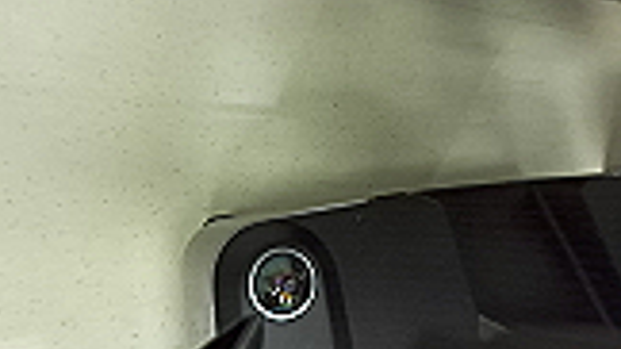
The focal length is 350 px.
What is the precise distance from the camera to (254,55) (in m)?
0.653

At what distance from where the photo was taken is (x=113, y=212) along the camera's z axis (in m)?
0.520

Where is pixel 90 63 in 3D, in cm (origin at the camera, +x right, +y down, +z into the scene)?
(-35.6, -18.0, 56.9)

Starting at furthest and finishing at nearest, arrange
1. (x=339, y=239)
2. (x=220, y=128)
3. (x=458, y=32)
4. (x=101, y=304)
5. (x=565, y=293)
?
(x=458, y=32)
(x=220, y=128)
(x=101, y=304)
(x=565, y=293)
(x=339, y=239)

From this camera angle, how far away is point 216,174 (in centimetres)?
57.4

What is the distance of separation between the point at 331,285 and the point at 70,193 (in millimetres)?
437

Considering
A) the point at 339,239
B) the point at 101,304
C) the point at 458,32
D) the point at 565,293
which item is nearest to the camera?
the point at 339,239

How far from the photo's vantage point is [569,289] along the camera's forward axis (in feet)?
1.260

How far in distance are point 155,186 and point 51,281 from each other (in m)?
0.183

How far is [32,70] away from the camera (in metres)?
0.543

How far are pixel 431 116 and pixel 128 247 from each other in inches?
23.89

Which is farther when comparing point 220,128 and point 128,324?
point 220,128

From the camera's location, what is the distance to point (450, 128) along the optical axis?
73.4cm

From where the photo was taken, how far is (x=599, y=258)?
1.243 ft

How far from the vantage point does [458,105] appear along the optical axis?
29.77 inches

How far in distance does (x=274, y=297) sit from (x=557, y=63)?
97.8 cm

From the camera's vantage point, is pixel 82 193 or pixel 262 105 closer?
pixel 82 193

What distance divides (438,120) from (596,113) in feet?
1.570

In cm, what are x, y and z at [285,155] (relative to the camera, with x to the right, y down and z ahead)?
(-4.4, -3.4, 61.7)

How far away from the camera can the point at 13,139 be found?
1.680ft

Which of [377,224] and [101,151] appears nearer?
[377,224]

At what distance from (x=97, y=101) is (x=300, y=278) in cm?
47.9

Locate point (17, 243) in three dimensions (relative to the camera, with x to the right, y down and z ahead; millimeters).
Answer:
(-401, 95, 480)
